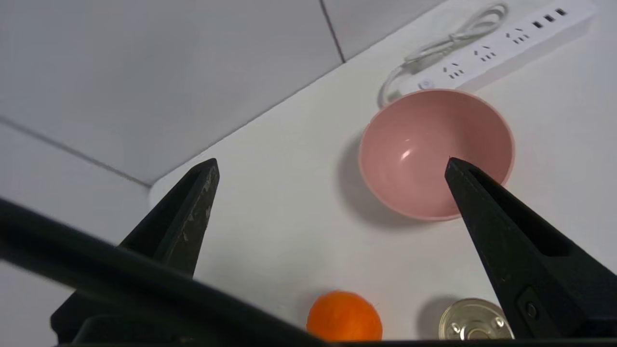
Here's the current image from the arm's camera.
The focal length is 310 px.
Query: Is there a white power strip in this image? Reply YES or NO.
Result: YES
Query: Nearer to camera: the point at <478, 231>, or the pink bowl?
Result: The point at <478, 231>
